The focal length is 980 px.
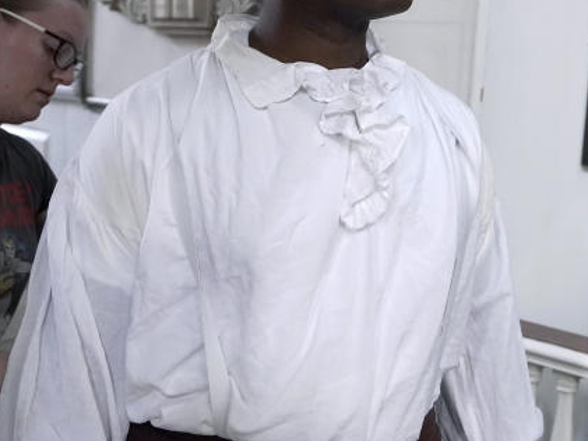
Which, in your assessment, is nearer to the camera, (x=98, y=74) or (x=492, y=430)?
(x=492, y=430)

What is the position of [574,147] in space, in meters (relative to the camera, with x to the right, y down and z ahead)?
(0.66, -0.17, 2.25)

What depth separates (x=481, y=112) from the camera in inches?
79.3

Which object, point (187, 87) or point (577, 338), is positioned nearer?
point (187, 87)

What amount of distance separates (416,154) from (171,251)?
11.6 inches

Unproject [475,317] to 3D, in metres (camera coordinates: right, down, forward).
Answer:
(0.23, 0.12, 1.23)

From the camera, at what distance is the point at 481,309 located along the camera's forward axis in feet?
4.03

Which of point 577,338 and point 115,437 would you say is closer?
point 115,437

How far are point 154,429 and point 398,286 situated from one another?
31 cm

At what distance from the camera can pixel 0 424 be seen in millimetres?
1093

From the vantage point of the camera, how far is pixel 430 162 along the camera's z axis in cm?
111

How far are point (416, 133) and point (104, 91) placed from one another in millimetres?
1936

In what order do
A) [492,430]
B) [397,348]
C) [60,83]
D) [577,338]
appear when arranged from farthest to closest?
[577,338] → [60,83] → [492,430] → [397,348]

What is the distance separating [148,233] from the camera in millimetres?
1039

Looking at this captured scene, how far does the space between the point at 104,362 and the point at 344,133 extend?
355 mm

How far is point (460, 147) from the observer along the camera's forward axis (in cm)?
118

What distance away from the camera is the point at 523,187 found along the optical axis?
2.16m

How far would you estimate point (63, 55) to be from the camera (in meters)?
1.50

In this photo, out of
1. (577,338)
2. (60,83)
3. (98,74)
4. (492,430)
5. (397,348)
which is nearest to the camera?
(397,348)

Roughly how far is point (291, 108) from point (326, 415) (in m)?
0.34

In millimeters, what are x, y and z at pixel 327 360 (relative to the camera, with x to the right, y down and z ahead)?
(35, 143, 999)

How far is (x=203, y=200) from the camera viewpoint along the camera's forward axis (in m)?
1.04

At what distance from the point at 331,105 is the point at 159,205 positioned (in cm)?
22
